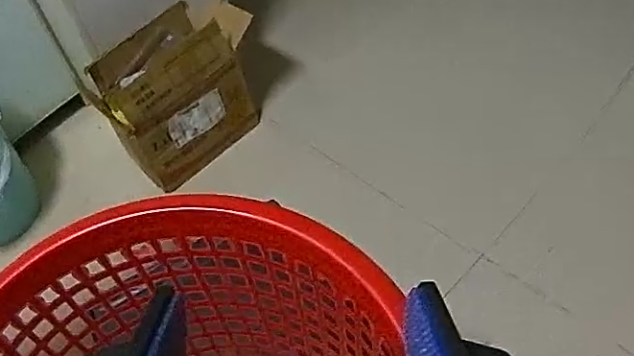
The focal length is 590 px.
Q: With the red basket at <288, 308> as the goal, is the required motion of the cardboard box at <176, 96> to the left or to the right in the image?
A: right
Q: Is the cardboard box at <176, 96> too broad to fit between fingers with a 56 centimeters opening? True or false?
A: False.
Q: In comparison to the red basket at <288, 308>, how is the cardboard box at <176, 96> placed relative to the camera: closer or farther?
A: farther
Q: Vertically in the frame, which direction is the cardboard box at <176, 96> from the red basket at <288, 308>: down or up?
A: up
